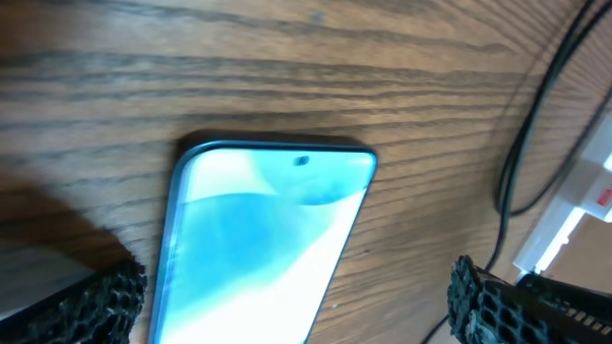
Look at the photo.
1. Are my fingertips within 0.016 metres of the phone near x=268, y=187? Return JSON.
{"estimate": false}
